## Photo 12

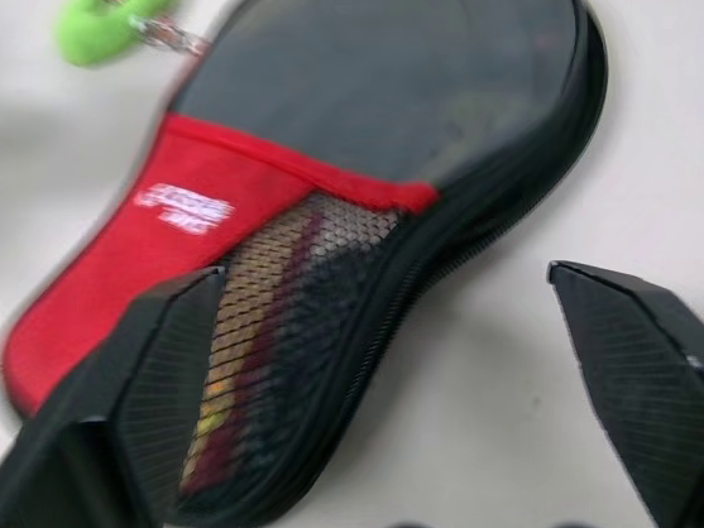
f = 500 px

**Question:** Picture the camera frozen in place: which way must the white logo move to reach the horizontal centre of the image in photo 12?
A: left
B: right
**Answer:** B

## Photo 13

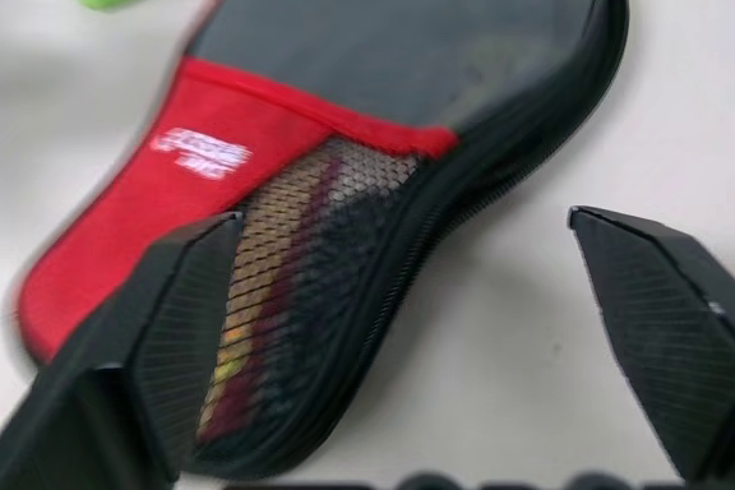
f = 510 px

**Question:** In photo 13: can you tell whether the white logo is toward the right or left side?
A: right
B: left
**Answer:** B

